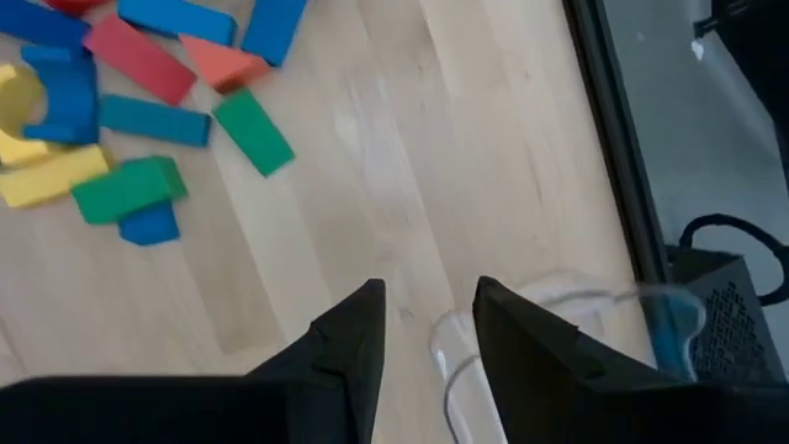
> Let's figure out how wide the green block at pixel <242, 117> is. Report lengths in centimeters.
3.0 cm
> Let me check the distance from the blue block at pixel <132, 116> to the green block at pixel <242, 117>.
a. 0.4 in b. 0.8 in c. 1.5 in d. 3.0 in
d
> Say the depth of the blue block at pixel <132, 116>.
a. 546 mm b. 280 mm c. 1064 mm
b
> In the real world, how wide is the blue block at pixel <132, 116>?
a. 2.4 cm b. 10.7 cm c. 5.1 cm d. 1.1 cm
a
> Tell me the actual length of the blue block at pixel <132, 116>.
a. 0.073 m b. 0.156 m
a
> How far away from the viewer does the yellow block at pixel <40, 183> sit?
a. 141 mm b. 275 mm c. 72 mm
b
